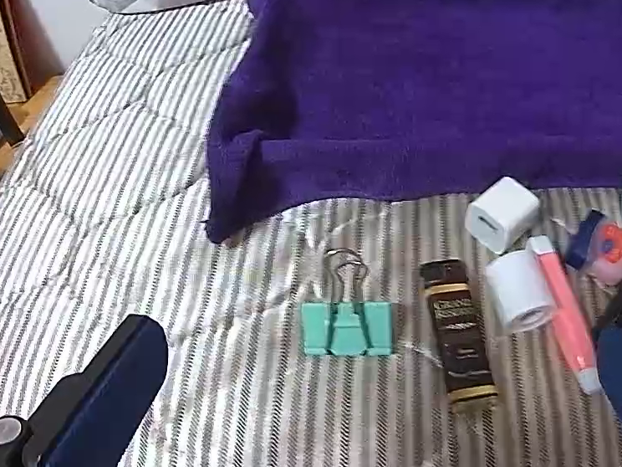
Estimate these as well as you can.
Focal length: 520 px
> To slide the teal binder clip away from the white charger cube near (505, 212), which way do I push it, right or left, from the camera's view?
left
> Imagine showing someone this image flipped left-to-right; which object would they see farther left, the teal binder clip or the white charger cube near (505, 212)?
the white charger cube
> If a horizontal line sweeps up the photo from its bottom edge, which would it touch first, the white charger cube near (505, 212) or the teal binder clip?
the teal binder clip
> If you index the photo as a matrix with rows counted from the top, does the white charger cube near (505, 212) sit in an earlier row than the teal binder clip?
yes
